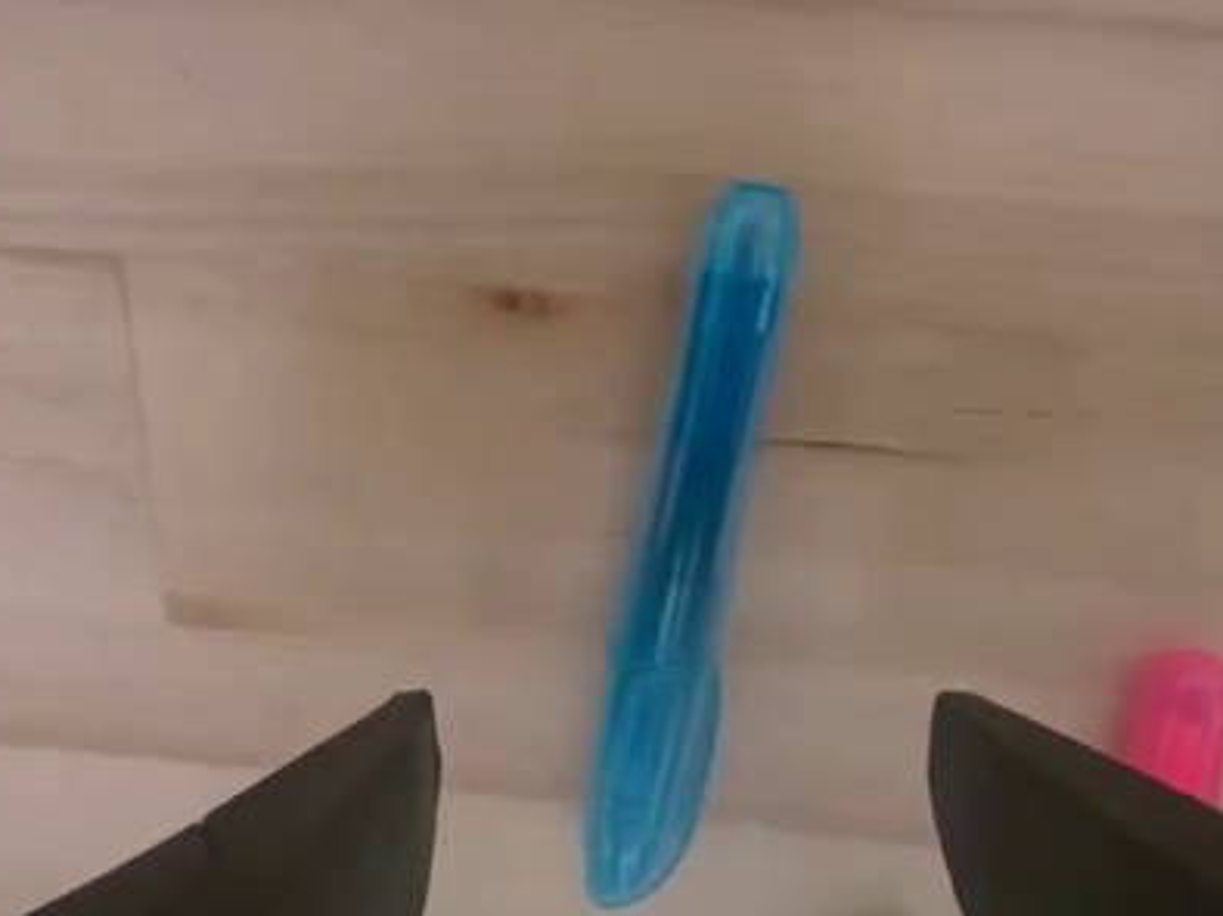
<question>Would moving the blue marker located at column 662, row 700 leftward in the camera view bring it horizontally closer to the pink marker located at column 1181, row 718?</question>
<answer>no</answer>
<question>With x increasing rightward in the image, would sorting the list [the pink marker located at column 1181, row 718, the blue marker located at column 662, row 700] by descending x leave it unchanged?</question>
<answer>yes</answer>
